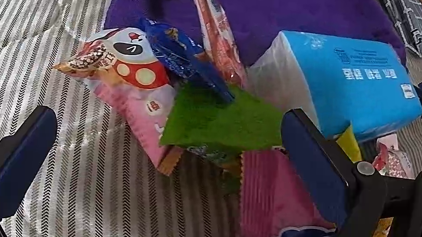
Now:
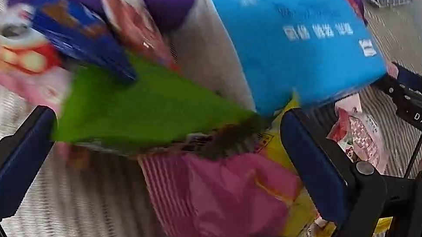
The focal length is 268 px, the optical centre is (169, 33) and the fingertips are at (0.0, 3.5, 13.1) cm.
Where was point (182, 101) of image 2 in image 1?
[268, 119]
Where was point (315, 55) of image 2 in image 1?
[366, 93]
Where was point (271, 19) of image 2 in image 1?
[334, 61]
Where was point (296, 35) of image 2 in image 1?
[352, 76]
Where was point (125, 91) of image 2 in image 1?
[223, 109]
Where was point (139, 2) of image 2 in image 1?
[231, 39]
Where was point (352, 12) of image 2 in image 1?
[396, 60]
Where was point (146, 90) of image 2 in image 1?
[239, 110]
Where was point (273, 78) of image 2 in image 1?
[334, 109]
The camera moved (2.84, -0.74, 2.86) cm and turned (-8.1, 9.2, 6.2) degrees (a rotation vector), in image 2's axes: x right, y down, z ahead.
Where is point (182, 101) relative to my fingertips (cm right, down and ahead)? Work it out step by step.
In image 1: (268, 119)
Lens distortion: too large to triangulate
Depth by eye ~ 11.3 cm
Right of the camera = (x - centre x) * depth / focal length = (182 - 169) * 11.3 / 268 = 0.5 cm
Down from the camera = (y - centre y) * depth / focal length = (101 - 33) * 11.3 / 268 = 2.9 cm
Offset = (right, down, depth) - fingertips = (0.5, 2.9, 11.3) - (0.0, 3.5, 13.1) = (0.5, -0.6, -1.8) cm
If I closed now, would that point be between the fingertips? yes
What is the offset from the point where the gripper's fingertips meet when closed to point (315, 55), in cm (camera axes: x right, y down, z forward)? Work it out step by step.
In image 1: (366, 93)
Lens distortion: too large to triangulate
Depth by eye ~ 14.4 cm
Right of the camera ~ 8.8 cm
Down from the camera ~ 1.4 cm
Offset = (right, down, depth) - fingertips = (8.8, 1.4, 14.4) - (0.0, 3.5, 13.1) = (8.8, -2.1, 1.3) cm
If I closed now, would that point be between the fingertips? no
